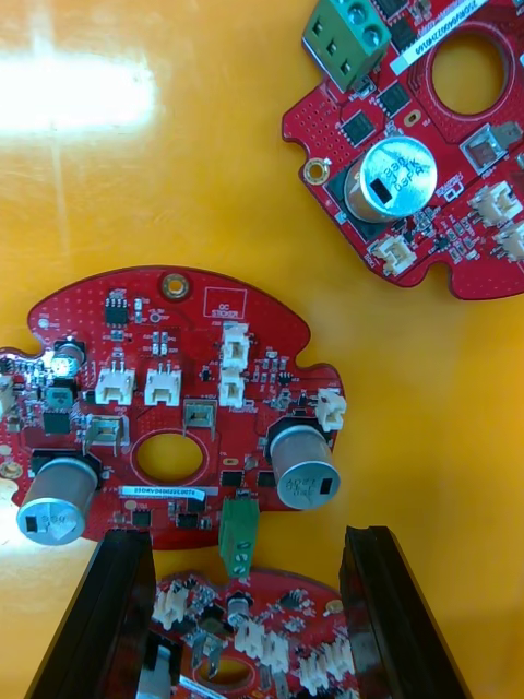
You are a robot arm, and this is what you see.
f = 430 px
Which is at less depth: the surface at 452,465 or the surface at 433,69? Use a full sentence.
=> In this photo, of the surface at 452,465 and the surface at 433,69, the one closer to the camera is the surface at 433,69.
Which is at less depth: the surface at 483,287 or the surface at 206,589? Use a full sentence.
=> In this photo, of the surface at 483,287 and the surface at 206,589, the one closer to the camera is the surface at 483,287.
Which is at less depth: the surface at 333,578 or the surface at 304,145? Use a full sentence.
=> In this photo, of the surface at 333,578 and the surface at 304,145, the one closer to the camera is the surface at 304,145.
